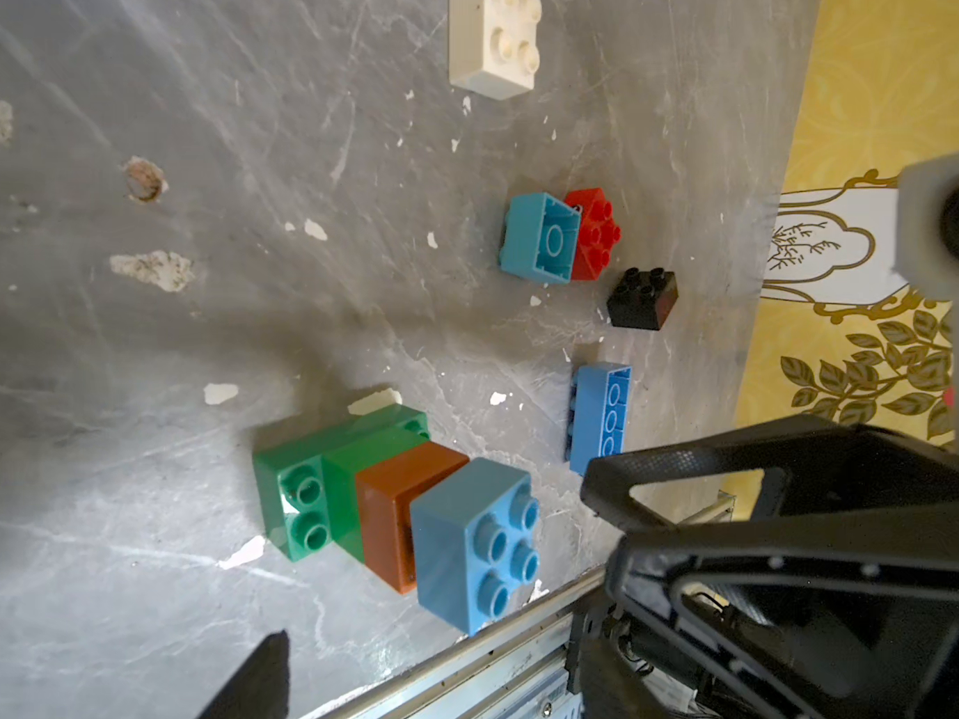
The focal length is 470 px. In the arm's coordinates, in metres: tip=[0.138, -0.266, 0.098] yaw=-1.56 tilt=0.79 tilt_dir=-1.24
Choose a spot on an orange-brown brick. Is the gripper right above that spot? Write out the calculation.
Orange-brown brick: pixel (389, 484)
Where the gripper would land: (244, 508)
Gap right in the picture ≈ 0.022 m
Gap up in the picture ≈ 0.017 m
Picture right, in the arm's axes = (cos(yaw), sin(yaw)) = (cos(-1.56), sin(-1.56)) = (0.011, -1.000)
Picture up, in the arm's axes = (-sin(yaw), cos(yaw)) = (1.000, 0.011)
Move = gap right × picture right + gap up × picture up = 0.022 × (0.011, -1.000) + 0.017 × (1.000, 0.011) = (0.017, -0.022) m
Target = tip + move = (0.138, -0.266) + (0.017, -0.022) = (0.155, -0.288) m
Distance to move = √(0.017² + (-0.022)²) = 0.028 m
Lined up (within 0.02 m)? 0.028 ≥ 0.02, so no
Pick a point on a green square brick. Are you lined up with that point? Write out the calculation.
Green square brick: pixel (287, 467)
Where the gripper would land: (244, 508)
Gap right in the picture ≈ 0.007 m
Gap up in the picture ≈ 0.017 m
Picture right, in the arm's axes = (cos(yaw), sin(yaw)) = (cos(-1.56), sin(-1.56)) = (0.011, -1.000)
Picture up, in the arm's axes = (-sin(yaw), cos(yaw)) = (1.000, 0.011)
Move = gap right × picture right + gap up × picture up = 0.007 × (0.011, -1.000) + 0.017 × (1.000, 0.011) = (0.017, -0.007) m
Target = tip + move = (0.138, -0.266) + (0.017, -0.007) = (0.155, -0.273) m
Distance to move = √(0.017² + (-0.007)²) = 0.018 m
Lined up (within 0.02 m)? 0.018 < 0.02, so yes
